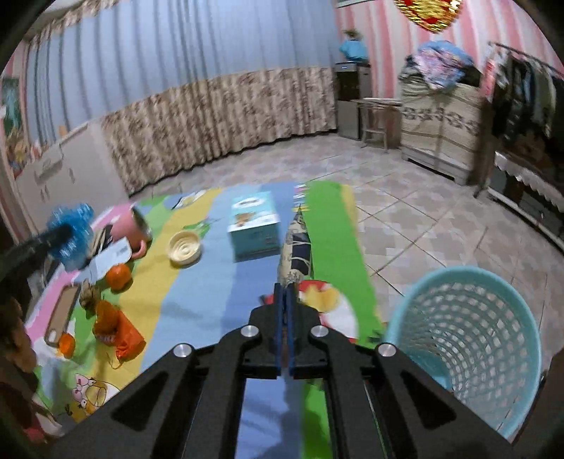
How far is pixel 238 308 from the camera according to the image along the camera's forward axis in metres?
0.246

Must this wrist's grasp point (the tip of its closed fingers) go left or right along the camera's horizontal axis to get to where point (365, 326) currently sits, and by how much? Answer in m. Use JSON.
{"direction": "right", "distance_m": 0.088}

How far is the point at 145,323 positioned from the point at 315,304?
22.4 cm

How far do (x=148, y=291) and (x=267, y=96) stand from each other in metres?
2.547

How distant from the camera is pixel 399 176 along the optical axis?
5.094ft

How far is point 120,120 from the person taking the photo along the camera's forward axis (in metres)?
1.510

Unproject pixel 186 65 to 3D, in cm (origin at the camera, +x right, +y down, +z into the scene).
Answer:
(-98.5, -169.3, 156.7)

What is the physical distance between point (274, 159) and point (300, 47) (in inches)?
61.24

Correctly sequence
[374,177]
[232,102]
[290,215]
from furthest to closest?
[232,102]
[374,177]
[290,215]

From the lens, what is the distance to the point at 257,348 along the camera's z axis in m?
0.073

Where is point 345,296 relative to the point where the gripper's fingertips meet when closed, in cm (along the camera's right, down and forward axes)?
(7.3, 4.1, 11.3)

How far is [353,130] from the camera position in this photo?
242.8cm

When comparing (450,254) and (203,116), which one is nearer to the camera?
(450,254)

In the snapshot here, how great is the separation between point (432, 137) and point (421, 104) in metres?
0.312

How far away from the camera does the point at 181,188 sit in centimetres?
184.9

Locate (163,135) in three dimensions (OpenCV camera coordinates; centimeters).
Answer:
(-124.8, -100.3, 186.8)

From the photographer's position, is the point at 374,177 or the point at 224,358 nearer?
the point at 224,358

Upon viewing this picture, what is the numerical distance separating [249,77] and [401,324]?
2.602 metres

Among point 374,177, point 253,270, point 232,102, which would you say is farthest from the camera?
point 232,102

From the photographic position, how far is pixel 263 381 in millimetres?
171

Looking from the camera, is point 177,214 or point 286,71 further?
point 286,71

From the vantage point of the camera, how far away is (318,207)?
0.400m

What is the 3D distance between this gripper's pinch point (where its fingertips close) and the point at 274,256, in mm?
182

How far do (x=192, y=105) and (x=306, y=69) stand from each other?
1461 millimetres

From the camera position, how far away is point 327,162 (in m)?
1.886

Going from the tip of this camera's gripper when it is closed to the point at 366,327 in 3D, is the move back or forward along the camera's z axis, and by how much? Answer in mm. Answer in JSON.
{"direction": "forward", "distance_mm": 77}

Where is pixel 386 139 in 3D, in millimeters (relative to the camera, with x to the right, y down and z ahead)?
(1205, -1065, 2151)
